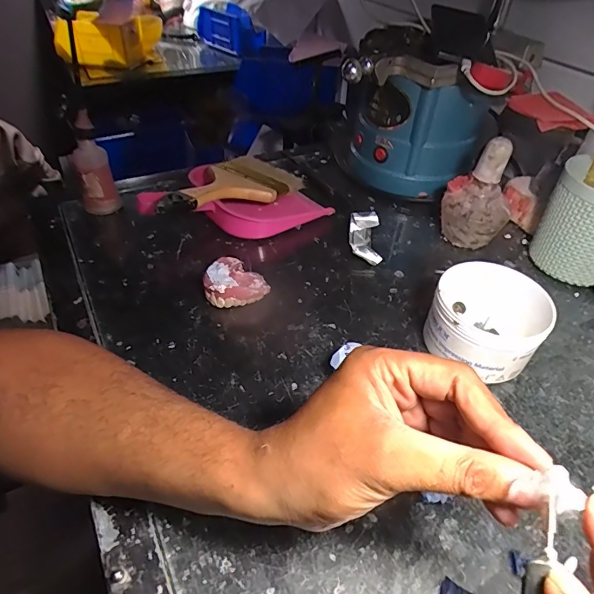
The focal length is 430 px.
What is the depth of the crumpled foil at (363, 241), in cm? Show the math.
Edges: (369, 211), (373, 266)
Physical span ≈ 6.2 cm
Span in pixels = √((373 − 369)² + (266 − 211)²) = 55 px
Depth = focal length × physical span / span in pixels = 430 × 6.2 / 55 = 48.5 cm
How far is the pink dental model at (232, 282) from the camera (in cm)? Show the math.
Edges: (203, 286), (270, 286)
Physical span ≈ 6.6 cm
Span in pixels = 270 − 203 = 67 px
Depth = focal length × physical span / span in pixels = 430 × 6.6 / 67 = 42.4 cm
